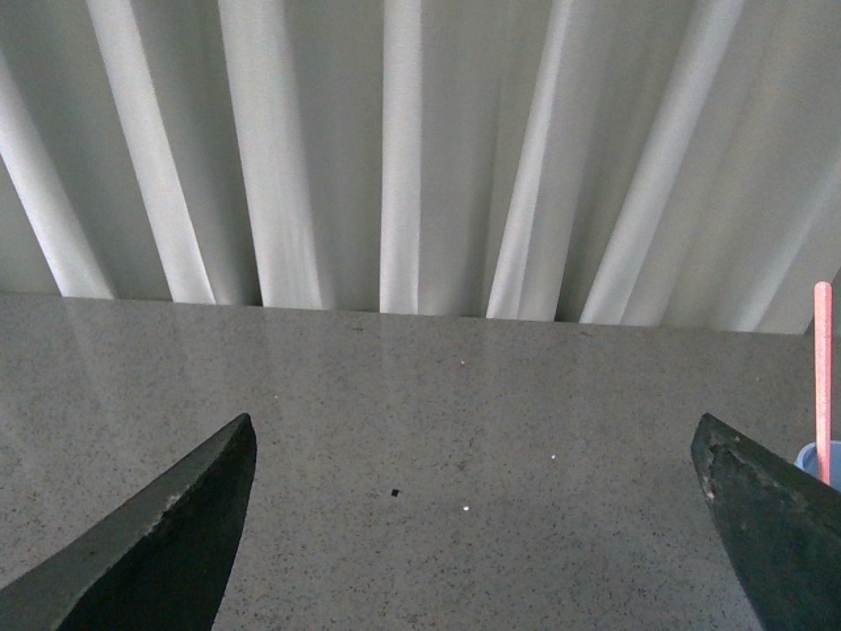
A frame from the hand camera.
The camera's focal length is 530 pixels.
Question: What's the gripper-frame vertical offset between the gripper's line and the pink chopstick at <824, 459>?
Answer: Down by 155 mm

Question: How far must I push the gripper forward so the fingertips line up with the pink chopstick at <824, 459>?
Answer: Around 149 mm

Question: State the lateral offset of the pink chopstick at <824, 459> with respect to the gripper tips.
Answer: Right by 232 mm

